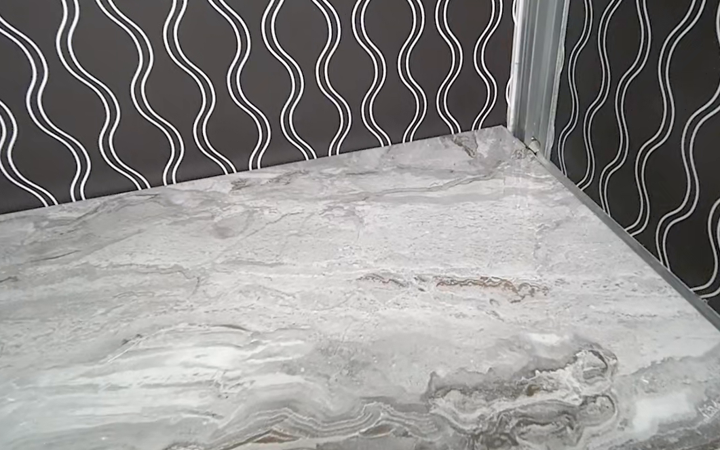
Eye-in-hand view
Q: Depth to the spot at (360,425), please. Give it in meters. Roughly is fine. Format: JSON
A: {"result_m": 0.22}
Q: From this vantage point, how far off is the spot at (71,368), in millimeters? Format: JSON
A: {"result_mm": 280}
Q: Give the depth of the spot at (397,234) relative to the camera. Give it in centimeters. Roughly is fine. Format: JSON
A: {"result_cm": 35}
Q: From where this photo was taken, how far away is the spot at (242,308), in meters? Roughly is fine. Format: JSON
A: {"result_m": 0.30}
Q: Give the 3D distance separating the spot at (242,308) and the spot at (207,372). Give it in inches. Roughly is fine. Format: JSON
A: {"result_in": 2}
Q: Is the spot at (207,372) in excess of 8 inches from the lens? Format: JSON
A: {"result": true}
